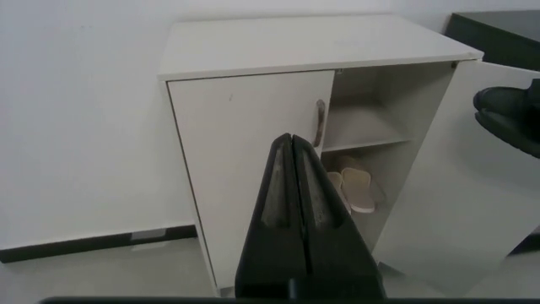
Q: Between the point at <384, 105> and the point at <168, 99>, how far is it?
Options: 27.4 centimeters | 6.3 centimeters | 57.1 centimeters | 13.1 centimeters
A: 57.1 centimeters
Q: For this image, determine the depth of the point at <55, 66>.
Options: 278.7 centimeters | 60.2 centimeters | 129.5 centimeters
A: 60.2 centimeters
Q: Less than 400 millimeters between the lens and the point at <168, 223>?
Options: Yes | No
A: No
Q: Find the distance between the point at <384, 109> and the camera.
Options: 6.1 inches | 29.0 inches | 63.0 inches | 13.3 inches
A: 29.0 inches
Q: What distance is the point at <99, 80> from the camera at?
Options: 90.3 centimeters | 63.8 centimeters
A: 63.8 centimeters
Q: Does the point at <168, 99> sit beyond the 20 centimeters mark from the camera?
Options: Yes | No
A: Yes
